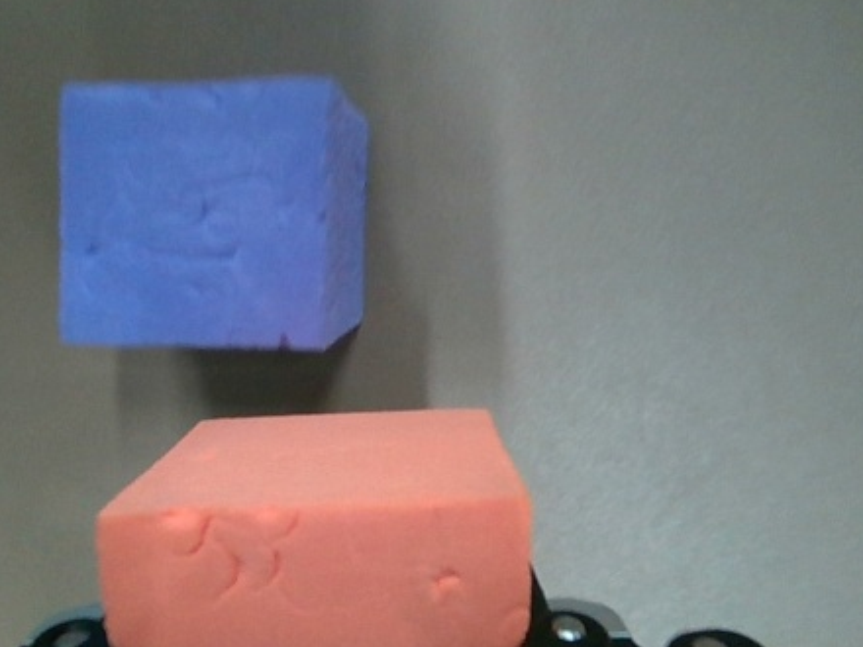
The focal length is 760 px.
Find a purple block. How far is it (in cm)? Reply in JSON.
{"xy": [212, 195], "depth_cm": 16.2}
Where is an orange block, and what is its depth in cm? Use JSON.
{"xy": [316, 581], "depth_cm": 10.2}
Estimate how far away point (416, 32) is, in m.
0.217
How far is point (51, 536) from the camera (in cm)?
23.3
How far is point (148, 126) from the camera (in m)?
0.163
